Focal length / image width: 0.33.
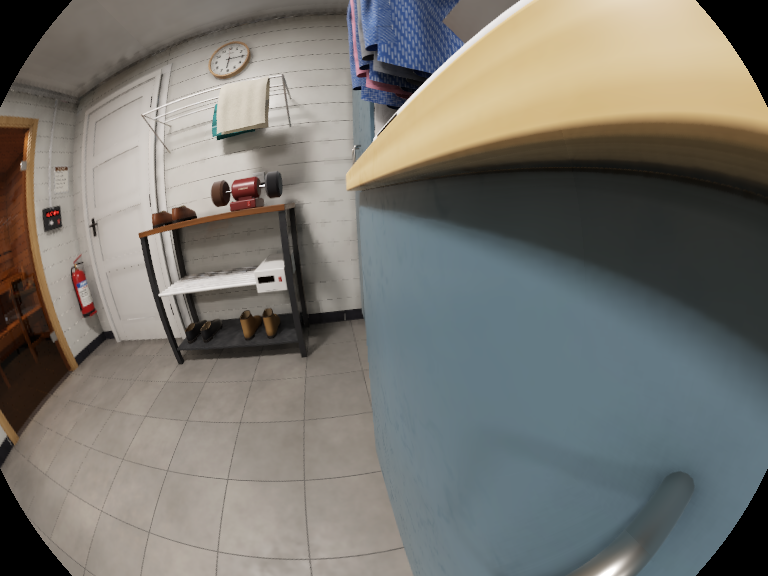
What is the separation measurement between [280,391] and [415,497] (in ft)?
3.454

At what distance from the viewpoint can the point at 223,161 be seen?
49.71 inches

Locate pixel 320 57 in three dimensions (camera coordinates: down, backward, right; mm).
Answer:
(-1501, -1150, -414)

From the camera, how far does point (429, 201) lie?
14.5cm

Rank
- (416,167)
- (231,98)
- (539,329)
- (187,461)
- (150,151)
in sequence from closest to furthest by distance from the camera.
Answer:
(539,329)
(416,167)
(187,461)
(231,98)
(150,151)

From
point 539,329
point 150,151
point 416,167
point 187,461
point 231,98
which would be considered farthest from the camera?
point 150,151

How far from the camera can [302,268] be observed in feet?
5.334

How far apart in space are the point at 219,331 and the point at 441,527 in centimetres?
170.1

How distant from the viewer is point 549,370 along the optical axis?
0.065 m

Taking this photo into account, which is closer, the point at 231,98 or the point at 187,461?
the point at 187,461

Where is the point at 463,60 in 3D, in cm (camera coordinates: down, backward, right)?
(-6.6, -5.0, 2.3)

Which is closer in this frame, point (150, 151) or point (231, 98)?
point (231, 98)

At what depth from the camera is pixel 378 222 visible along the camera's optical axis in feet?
0.983

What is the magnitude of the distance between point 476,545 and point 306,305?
1709mm

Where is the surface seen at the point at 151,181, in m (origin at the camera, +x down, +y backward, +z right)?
(-0.709, -1.094, -1.549)

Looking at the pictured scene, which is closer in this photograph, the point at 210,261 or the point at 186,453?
the point at 186,453

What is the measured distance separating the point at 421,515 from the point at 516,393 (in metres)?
0.281

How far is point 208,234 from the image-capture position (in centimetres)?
139.4

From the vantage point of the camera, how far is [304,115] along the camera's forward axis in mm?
1288

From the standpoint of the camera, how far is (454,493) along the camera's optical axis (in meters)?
0.135

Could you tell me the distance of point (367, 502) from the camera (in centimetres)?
61.2

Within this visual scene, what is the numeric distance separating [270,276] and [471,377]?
4.071 ft

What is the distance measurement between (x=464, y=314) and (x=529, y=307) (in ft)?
0.153
